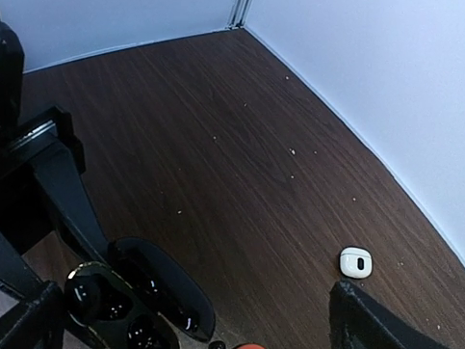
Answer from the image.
How much should the hand move up or down, in its own frame, to line up with the black earbud at (218, 347), in cm? Answer in a sentence.
=> In the wrist view, the vertical jog that puts the tool tip in line with the black earbud at (218, 347) is 27.1 centimetres down.
Tool tip moves 8 centimetres along its heading. Still short of the black earbud at (218, 347) afterwards?
=> Yes
Give the horizontal offset in the image from the fingertips to the black earbud at (218, 347). I need it in cm. Answer in a sentence.
=> Laterally, the black earbud at (218, 347) lies away from the gripper tips by 2.7 centimetres to the right.
